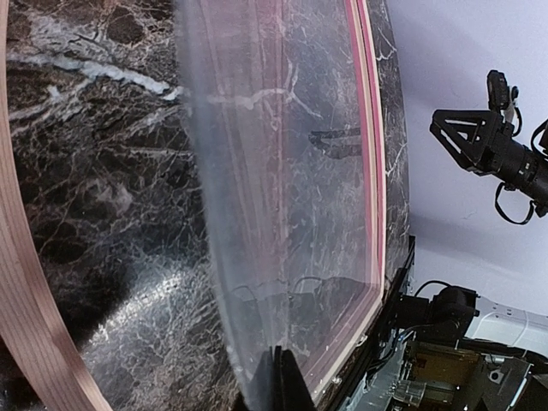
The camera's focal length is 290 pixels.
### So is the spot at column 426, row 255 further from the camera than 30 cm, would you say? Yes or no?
yes

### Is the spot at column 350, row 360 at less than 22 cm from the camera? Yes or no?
no

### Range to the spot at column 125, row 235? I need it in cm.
10.3 cm

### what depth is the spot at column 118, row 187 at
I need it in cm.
9.9 cm

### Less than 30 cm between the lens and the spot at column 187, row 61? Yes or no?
yes

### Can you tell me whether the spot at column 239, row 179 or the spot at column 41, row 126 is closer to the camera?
the spot at column 41, row 126

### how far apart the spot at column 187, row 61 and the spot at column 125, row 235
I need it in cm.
8.0 cm

